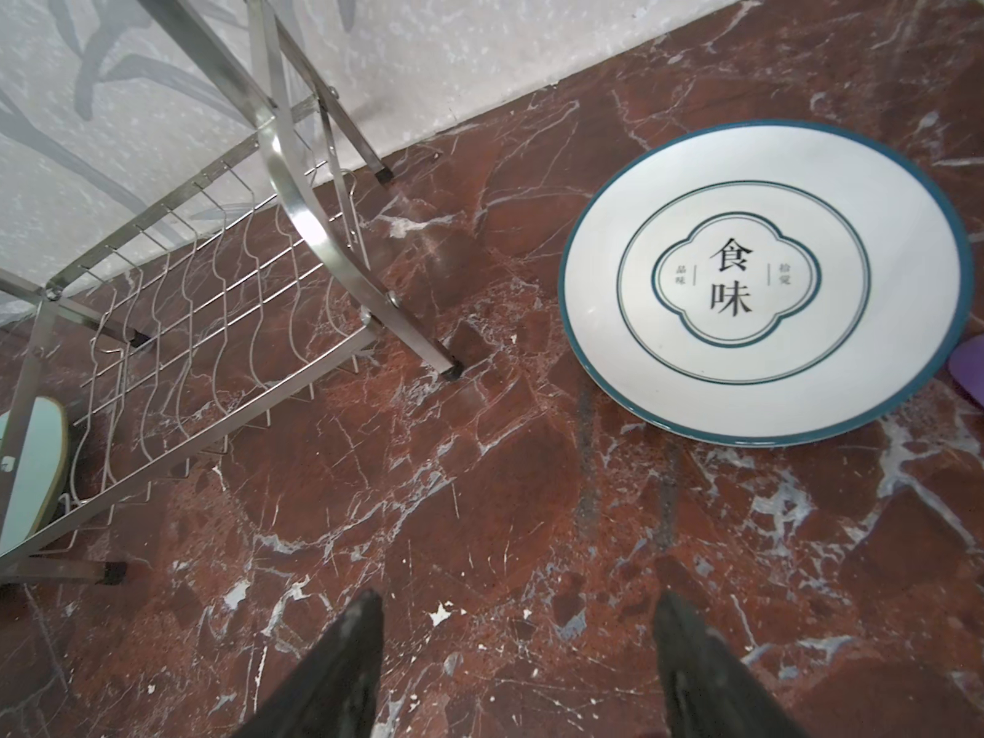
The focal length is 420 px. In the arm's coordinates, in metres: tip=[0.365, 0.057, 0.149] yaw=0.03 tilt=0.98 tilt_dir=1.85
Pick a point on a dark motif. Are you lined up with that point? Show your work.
Dark motif: pixel (730, 298)
Where the gripper would land, going straight down: (604, 602)
Gap right in the picture: about 0.091 m
Gap up in the picture: about 0.150 m
Picture right, in the arm's axes = (cos(yaw), sin(yaw)) = (cos(0.03), sin(0.03)) = (1.000, 0.030)
Picture up, in the arm's axes = (-sin(yaw), cos(yaw)) = (-0.030, 1.000)
Move = gap right * picture right + gap up * picture up = 0.091 * (1.000, 0.030) + 0.150 * (-0.030, 1.000) = (0.086, 0.153) m
New position = tip + move = (0.365, 0.057) + (0.086, 0.153) = (0.451, 0.210) m
Distance to move = sqrt(0.086^2 + 0.153^2) = 0.176 m
Lined up (within 0.02 m)? 0.176 >= 0.02, so no
